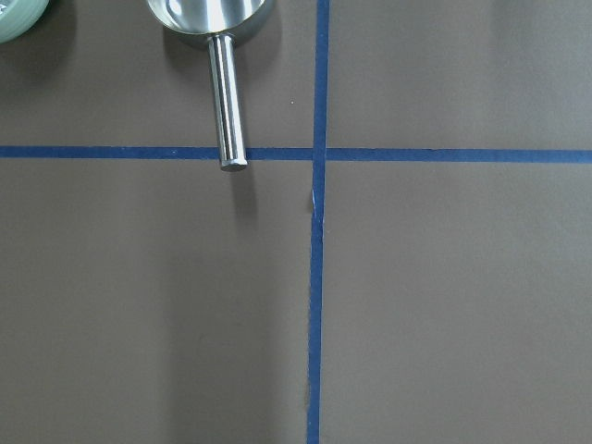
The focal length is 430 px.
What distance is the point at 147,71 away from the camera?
35.0 cm

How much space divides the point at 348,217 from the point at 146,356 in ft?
0.655

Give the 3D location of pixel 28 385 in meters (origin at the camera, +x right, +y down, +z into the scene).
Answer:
(-0.225, 0.138, 0.356)

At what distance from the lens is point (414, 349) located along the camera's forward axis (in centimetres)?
33.6

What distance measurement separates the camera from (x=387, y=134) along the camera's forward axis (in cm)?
33.8

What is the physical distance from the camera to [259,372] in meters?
0.344

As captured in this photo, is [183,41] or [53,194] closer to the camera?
[183,41]

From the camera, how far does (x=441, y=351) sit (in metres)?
0.335

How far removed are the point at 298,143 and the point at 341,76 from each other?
6.4 centimetres

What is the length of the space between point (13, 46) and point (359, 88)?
29.1cm

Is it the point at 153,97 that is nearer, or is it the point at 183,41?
the point at 183,41

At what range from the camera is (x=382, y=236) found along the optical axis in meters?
0.338

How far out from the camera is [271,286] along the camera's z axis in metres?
0.344

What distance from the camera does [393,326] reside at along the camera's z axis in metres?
0.337

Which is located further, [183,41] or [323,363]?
[323,363]

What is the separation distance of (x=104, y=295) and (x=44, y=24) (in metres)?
0.232

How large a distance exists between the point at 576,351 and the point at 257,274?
0.255 metres

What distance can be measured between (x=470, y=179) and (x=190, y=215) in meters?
0.225

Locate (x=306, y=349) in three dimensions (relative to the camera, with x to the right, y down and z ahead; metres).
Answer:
(0.008, 0.103, 0.342)

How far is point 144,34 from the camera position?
0.351m

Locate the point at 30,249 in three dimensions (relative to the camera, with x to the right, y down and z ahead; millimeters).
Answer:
(-222, 24, 356)
